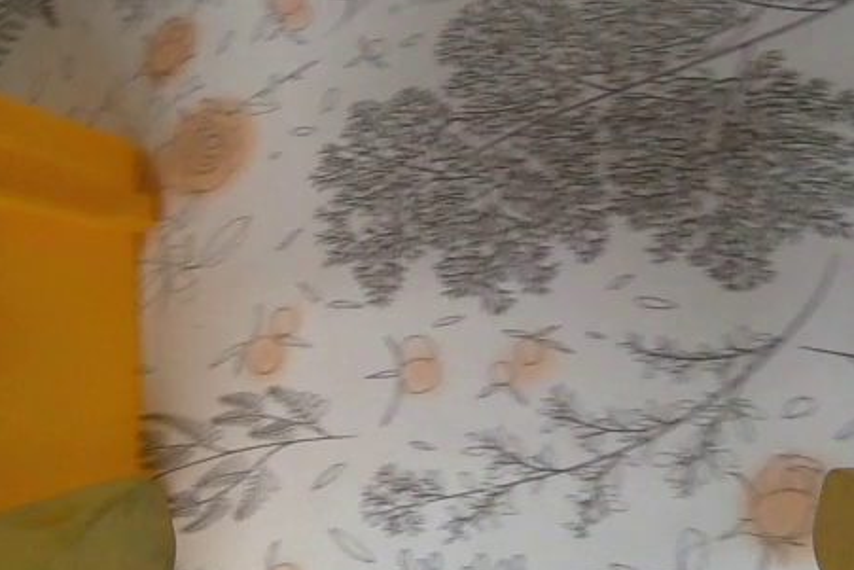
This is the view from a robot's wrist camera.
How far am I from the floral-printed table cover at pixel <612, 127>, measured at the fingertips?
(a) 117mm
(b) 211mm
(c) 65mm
a
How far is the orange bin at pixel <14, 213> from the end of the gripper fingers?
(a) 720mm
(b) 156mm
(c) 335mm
b
